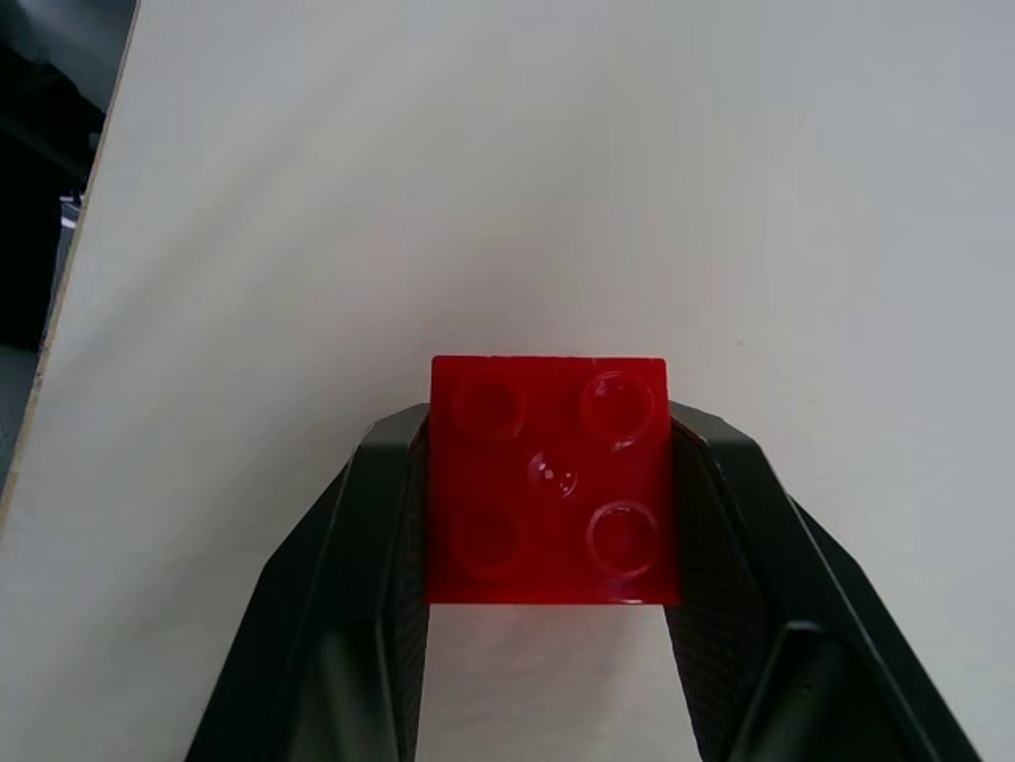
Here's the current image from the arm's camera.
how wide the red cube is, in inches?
1.2 inches wide.
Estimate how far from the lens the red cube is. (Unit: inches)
I'd estimate 3.1 inches.
